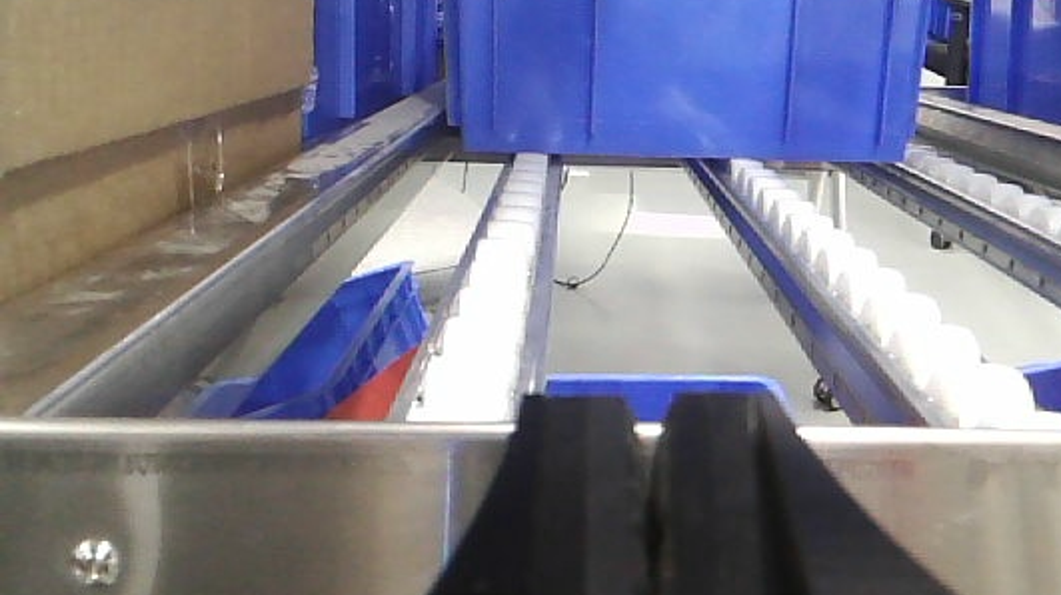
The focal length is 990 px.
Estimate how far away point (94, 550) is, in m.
0.18
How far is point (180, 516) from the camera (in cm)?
18.0
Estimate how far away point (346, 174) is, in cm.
50.1
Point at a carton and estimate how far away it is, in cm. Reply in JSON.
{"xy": [130, 6], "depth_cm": 33.9}
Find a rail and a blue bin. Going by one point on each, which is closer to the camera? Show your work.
Rail: pixel (260, 566), depth ~ 18.0 cm
Blue bin: pixel (690, 14), depth ~ 68.1 cm
Compare the depths: 18.0 < 68.1
Closer to the camera: rail
